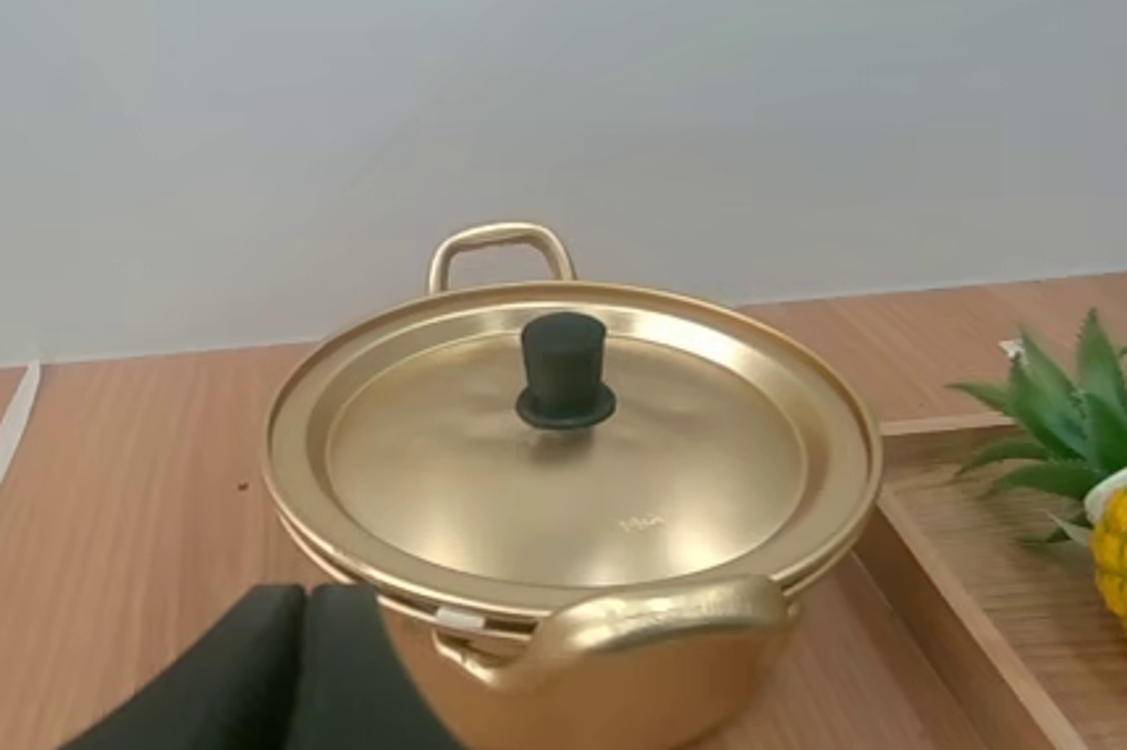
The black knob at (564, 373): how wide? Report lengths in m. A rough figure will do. About 0.02 metres.
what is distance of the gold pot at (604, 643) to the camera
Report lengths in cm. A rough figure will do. About 20 centimetres.
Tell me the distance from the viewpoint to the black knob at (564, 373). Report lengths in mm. About 276 millimetres.
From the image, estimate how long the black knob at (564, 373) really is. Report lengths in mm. About 33 millimetres.
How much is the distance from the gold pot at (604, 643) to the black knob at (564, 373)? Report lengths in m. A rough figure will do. About 0.09 metres.
